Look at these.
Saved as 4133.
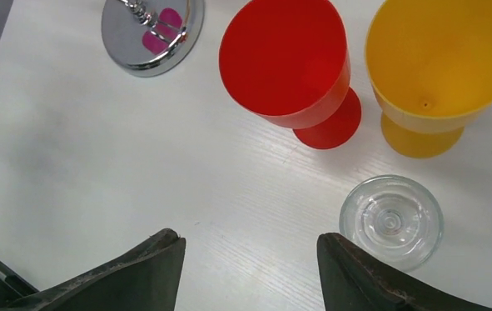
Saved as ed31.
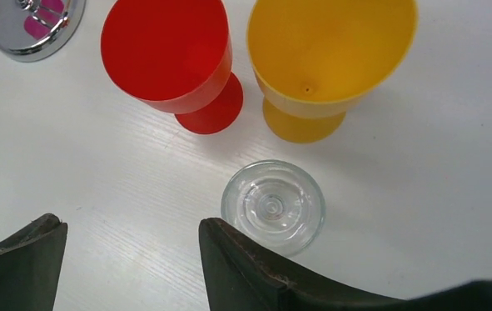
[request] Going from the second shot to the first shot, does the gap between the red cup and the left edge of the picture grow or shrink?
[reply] grow
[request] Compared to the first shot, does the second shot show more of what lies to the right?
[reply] yes
